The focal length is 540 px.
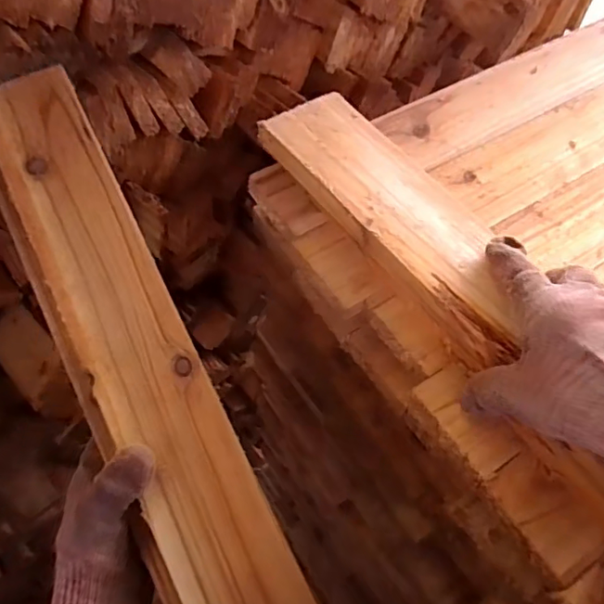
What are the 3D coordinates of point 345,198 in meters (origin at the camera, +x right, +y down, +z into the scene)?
(0.030, -0.069, 0.381)

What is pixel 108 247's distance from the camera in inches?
15.37

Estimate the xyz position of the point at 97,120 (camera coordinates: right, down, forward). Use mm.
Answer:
(-202, -176, 557)

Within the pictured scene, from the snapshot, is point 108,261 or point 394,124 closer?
point 108,261

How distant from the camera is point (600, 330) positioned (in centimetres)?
27.2

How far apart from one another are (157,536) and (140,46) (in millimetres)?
464

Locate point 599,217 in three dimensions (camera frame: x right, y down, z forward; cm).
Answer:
(23.9, -6.5, 44.1)

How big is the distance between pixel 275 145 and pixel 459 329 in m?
0.192

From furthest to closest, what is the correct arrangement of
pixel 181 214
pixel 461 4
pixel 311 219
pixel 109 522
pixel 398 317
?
pixel 461 4 → pixel 181 214 → pixel 311 219 → pixel 398 317 → pixel 109 522

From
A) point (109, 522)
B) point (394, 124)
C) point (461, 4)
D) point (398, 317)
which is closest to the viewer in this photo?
point (109, 522)

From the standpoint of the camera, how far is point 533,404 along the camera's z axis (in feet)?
0.926

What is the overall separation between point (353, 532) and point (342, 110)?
46.5cm

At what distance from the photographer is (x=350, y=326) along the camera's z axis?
0.414 meters

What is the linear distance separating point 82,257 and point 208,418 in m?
0.147

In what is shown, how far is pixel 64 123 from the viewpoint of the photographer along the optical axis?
0.421m

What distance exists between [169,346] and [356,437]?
21.8cm

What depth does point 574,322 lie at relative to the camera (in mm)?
277

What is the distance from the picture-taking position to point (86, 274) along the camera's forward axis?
0.381m

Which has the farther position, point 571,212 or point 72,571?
point 571,212

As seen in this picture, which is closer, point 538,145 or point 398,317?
point 398,317

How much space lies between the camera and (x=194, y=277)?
81.2 centimetres

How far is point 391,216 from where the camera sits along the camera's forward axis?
14.79 inches

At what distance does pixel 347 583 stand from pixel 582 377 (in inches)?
31.19
